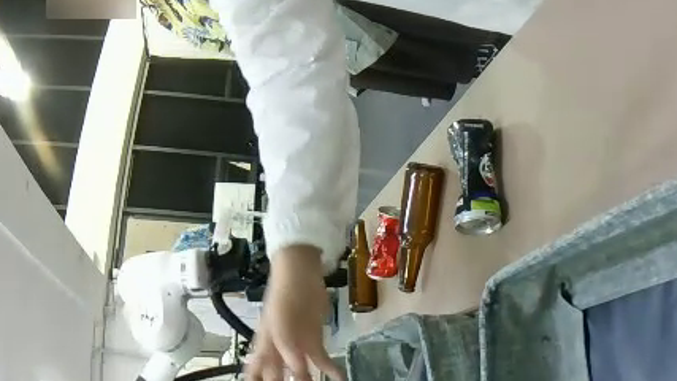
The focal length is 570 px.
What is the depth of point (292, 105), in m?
0.609
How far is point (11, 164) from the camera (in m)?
2.962
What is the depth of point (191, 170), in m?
5.419
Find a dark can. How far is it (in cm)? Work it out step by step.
Location: (478, 175)
Edge pixels: (473, 120), (481, 234)
Span in the image = sqrt((481 - 473)^2 + (234 - 120)^2) = 114 px
Actual span: about 13.1 cm
Depth = focal length * actual span / span in the image = 570 * 13.1 / 114 = 65.5 cm
